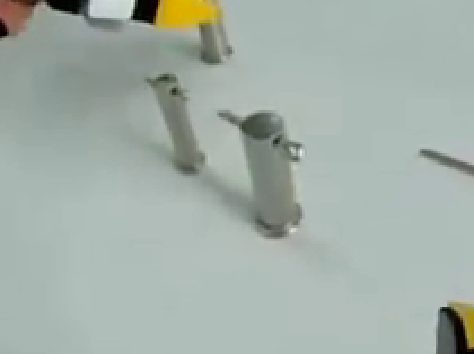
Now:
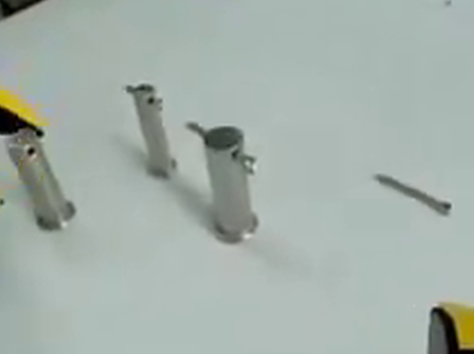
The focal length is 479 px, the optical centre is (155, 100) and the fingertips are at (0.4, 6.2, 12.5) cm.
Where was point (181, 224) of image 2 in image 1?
[218, 219]
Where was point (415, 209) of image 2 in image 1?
[465, 184]
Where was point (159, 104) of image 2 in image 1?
[183, 95]
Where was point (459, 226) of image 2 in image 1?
out of view
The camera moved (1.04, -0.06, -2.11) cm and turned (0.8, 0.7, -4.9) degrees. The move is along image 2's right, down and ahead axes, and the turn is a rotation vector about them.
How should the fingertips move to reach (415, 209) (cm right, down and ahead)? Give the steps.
Match in image 1: (465, 184)
Lens distortion: too large to triangulate
Depth by eye ~ 23.6 cm
Right of the camera ~ 14.6 cm
Down from the camera ~ 6.2 cm
Offset = (right, down, depth) - fingertips = (14.6, 6.2, 23.6) - (0.4, 6.2, 12.5) = (14.2, 0.0, 11.1) cm
Between the fingers? no
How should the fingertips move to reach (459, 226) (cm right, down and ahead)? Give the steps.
Match in image 1: out of view, so can't triangulate
Depth by eye ~ 21.7 cm
Right of the camera ~ 16.6 cm
Down from the camera ~ 6.9 cm
Offset = (right, down, depth) - fingertips = (16.6, 6.9, 21.7) - (0.4, 6.2, 12.5) = (16.2, 0.7, 9.2) cm
Between the fingers? no
